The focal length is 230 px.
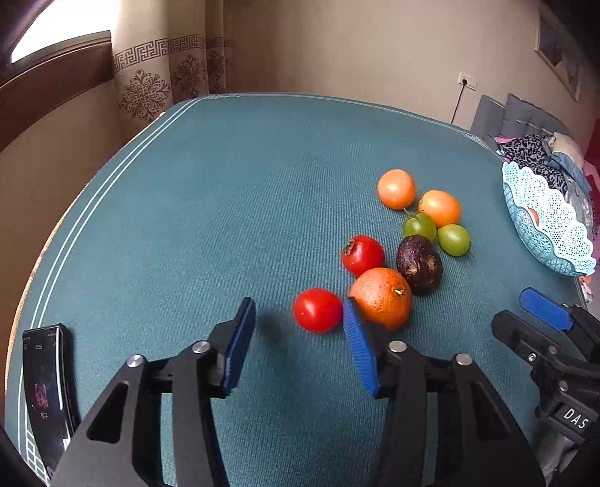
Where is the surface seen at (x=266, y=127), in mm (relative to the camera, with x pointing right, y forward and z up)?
(-44, 293, 167)

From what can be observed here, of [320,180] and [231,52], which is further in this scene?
[231,52]

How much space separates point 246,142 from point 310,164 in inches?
3.52

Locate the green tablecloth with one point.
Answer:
[225, 209]

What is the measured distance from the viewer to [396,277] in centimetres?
12.2

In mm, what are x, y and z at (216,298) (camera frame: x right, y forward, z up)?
(-51, 138, -34)

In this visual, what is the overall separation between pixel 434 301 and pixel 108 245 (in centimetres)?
27.2

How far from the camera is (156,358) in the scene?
0.11m

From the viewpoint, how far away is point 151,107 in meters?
0.42

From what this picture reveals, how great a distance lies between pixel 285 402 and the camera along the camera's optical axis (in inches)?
4.08

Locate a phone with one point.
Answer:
(47, 390)

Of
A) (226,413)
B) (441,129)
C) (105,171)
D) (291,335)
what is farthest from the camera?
(441,129)

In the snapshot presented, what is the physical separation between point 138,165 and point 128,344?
21.9 cm

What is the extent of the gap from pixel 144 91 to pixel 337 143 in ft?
1.65

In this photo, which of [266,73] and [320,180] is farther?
[266,73]

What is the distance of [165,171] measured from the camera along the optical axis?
21.7 centimetres

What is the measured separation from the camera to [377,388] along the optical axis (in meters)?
0.06

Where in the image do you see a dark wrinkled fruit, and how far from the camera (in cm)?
(419, 263), 13.8 cm

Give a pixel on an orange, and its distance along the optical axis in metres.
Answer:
[383,298], 0.115 metres

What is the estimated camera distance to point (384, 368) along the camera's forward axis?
0.07m

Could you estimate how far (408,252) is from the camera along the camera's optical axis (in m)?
0.14
